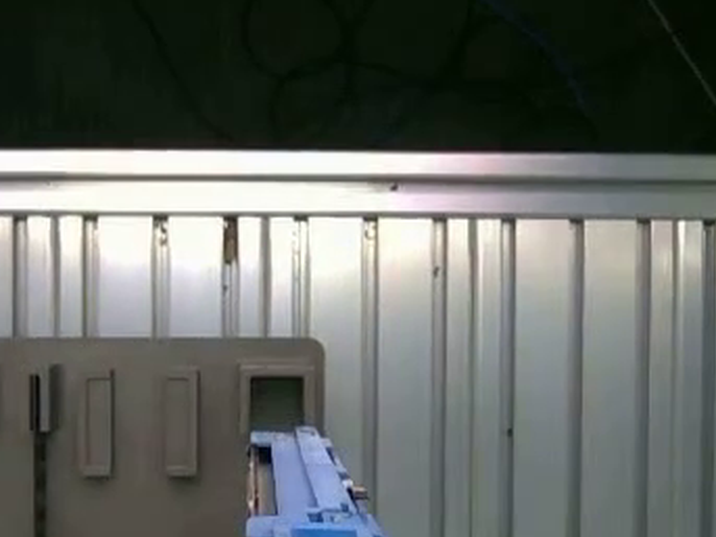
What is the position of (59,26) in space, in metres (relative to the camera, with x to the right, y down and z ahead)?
(-0.473, -0.384, 1.291)

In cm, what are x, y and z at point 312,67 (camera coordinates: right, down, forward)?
(-7.5, -31.6, 133.7)

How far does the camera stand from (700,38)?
4.677 feet

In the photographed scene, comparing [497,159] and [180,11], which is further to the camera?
[180,11]

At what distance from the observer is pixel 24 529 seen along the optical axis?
0.44 metres

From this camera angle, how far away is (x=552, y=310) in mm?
496

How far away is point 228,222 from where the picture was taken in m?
0.48

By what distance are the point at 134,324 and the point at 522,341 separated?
0.735 ft

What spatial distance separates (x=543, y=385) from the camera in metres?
0.49

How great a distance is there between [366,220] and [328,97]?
887 mm

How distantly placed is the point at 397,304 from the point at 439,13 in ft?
3.23

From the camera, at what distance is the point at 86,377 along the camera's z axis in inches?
17.17

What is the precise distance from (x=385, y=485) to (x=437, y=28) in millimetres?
1027

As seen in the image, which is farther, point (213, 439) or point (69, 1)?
point (69, 1)

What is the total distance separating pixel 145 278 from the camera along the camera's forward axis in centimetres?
46.3

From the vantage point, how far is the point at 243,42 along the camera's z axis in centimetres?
132.5

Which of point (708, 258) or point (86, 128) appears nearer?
point (708, 258)

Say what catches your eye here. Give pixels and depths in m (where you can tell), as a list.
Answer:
- disk (305, 502)
- grey holder (132, 502): 0.446 m
